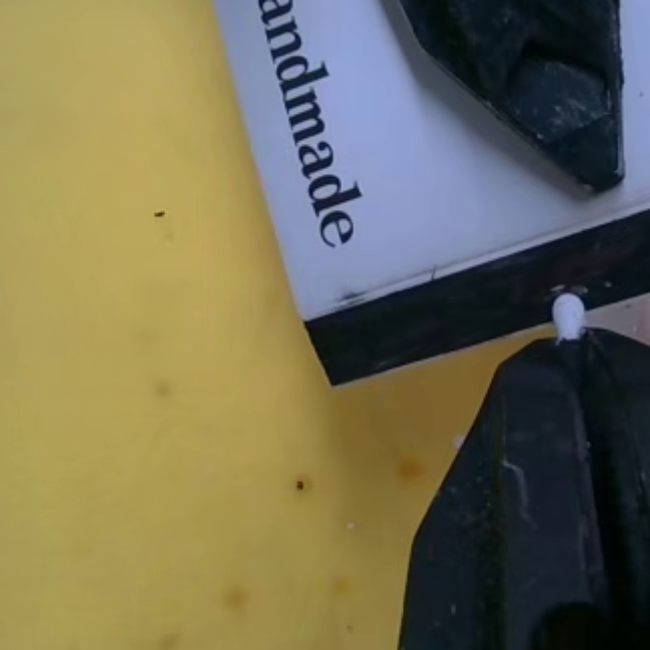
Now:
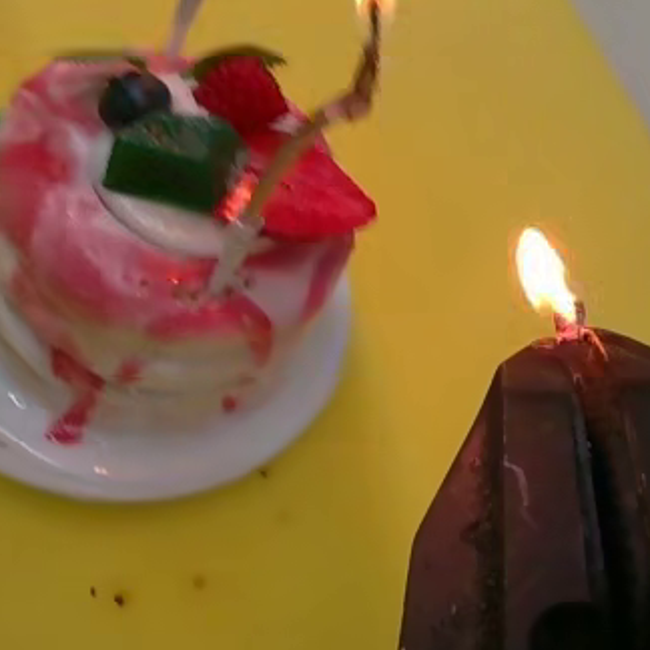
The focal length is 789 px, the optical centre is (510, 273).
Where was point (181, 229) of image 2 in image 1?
out of view
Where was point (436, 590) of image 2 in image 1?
on the gripper
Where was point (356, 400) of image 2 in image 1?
out of view
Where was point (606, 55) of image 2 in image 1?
out of view
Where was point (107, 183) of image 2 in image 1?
out of view
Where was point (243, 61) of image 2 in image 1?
out of view
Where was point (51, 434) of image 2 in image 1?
out of view
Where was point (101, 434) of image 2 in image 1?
out of view
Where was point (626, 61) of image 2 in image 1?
out of view
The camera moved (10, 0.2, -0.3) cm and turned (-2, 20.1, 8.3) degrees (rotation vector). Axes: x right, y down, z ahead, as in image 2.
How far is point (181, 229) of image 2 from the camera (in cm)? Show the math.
Match in image 1: out of view, so can't triangulate
Depth by eye ≈ 16.4 cm
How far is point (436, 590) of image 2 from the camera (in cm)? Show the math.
Match in image 1: it moves with the camera, so can't triangulate
Depth by eye ≈ 6.2 cm
